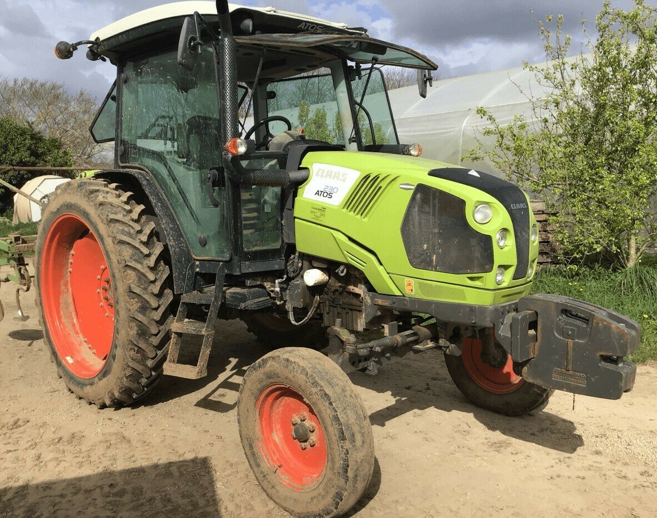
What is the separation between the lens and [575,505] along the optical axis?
309 centimetres

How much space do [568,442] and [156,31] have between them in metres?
3.76

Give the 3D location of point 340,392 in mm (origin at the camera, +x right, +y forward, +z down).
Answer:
(56, 2885, 644)

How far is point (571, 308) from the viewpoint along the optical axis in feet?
9.84

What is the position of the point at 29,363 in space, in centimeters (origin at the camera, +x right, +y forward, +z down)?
(-271, 540, 94)

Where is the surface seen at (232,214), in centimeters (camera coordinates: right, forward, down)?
(-59, 372, -28)

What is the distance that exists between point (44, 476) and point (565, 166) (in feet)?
20.3

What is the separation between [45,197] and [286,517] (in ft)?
11.7

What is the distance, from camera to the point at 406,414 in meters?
4.22

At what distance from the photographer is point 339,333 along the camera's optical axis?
3418 millimetres

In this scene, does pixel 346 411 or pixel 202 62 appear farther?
pixel 202 62

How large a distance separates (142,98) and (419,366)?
3.14 metres

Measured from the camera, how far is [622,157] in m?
6.86

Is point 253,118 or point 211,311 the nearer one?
point 211,311

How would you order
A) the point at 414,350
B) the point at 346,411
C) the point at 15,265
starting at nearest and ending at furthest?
the point at 346,411
the point at 414,350
the point at 15,265

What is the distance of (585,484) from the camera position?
329cm

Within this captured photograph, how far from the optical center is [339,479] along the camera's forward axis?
9.21 ft

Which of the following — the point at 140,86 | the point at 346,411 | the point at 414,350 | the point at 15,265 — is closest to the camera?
the point at 346,411

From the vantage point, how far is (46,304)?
4.82 metres

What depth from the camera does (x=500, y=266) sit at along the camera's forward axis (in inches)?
118

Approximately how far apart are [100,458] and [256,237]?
1648 millimetres

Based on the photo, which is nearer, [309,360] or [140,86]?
[309,360]

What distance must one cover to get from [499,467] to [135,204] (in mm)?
2917
